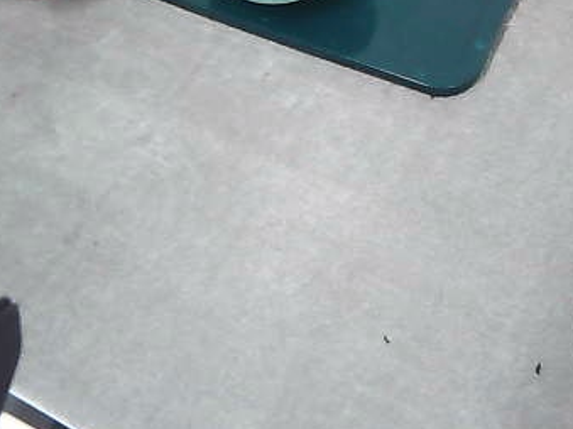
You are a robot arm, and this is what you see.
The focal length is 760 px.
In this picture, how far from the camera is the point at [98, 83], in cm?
roughly 48 centimetres

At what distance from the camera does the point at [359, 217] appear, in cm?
roughly 42 centimetres

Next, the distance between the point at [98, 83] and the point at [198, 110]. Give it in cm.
roughly 7 centimetres

